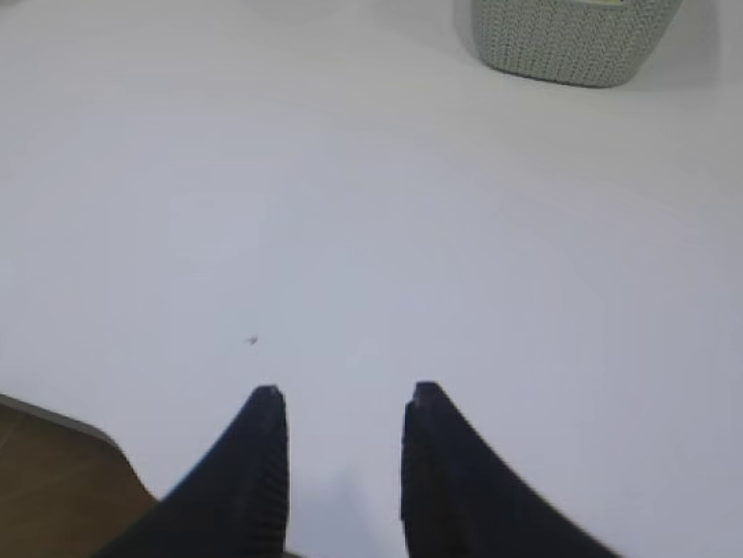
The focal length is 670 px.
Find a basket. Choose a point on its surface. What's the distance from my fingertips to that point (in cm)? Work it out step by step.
Where the fingertips would meet: at (342, 404), depth ≈ 12.1 cm
Basket: at (561, 37), depth ≈ 47.6 cm
Ahead = object depth - fingertip depth = 47.6 - 12.1 = 35.5 cm
Right of the fingertips ≈ 15.0 cm
Down from the fingertips ≈ -18.3 cm
Straight-line distance = √(ahead² + right² + down²) = √(35.5² + 15.0² + (-18.3)²) = 42.7 cm
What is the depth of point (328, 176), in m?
0.454
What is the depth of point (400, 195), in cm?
44.2
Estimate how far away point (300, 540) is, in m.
0.311
